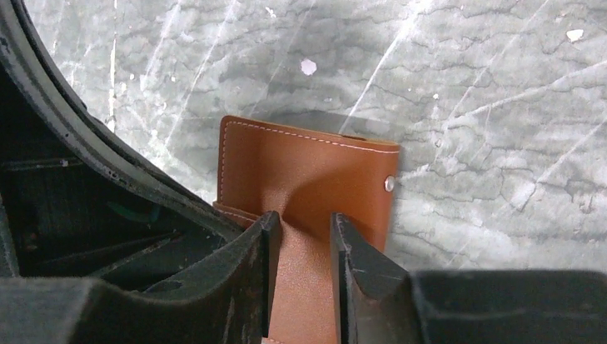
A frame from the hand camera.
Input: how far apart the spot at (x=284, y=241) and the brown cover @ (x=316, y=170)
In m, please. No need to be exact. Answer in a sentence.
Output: Measured in 3D, the distance from the spot at (x=284, y=241) to the brown cover @ (x=316, y=170) is 0.04 meters.
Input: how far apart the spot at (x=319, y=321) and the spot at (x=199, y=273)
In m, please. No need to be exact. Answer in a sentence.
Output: Measured in 3D, the distance from the spot at (x=319, y=321) to the spot at (x=199, y=273) is 0.09 meters.
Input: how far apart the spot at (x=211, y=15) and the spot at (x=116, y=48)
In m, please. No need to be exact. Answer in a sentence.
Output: Measured in 3D, the distance from the spot at (x=211, y=15) to the spot at (x=116, y=48) is 0.06 meters.
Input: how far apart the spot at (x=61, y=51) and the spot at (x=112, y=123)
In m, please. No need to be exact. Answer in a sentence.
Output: Measured in 3D, the distance from the spot at (x=61, y=51) to the spot at (x=112, y=123) is 0.06 meters.
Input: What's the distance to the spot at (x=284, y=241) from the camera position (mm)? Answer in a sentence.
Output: Relative to the camera, the spot at (x=284, y=241) sits at a depth of 160 millimeters.
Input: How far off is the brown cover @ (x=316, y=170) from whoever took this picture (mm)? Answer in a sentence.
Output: The range from the camera to the brown cover @ (x=316, y=170) is 149 millimeters.
